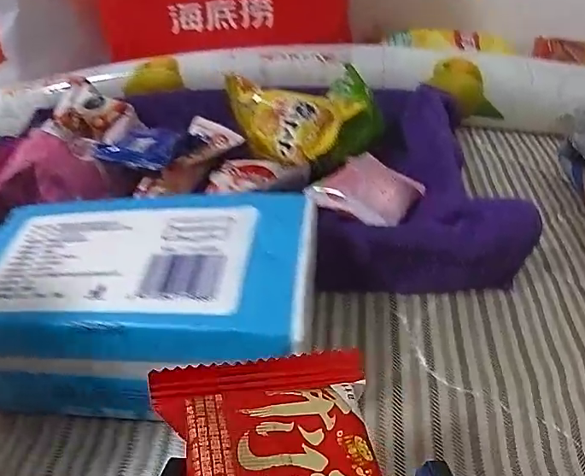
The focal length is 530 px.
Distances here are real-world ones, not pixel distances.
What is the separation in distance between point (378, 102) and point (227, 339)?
11.40 inches

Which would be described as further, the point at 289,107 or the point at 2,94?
the point at 2,94

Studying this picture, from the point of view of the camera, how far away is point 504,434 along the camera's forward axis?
0.630 ft

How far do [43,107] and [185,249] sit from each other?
0.323 m

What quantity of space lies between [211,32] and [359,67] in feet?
0.472

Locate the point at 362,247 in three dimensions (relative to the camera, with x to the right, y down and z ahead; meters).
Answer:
(0.033, 0.004, 0.248)

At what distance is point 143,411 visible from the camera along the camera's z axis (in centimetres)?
20.0

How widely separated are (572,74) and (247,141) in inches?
11.23

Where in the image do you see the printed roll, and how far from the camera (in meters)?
(554, 86), 0.397 meters

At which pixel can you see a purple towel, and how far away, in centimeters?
[435, 236], 24.4 centimeters

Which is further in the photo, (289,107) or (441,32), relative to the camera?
(441,32)

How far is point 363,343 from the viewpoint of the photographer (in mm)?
238

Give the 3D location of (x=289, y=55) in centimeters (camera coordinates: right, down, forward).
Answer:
(-0.3, -15.0, 41.4)

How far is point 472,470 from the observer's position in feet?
0.591

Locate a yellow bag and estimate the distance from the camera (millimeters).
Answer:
[298,120], 320 millimeters

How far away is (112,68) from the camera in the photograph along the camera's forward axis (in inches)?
16.90

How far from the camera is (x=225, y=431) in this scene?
0.105m

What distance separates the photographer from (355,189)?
0.298m

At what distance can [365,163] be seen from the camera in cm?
31.2

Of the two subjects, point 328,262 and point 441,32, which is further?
point 441,32

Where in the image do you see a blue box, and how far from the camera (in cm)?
(136, 296), 18.3 cm
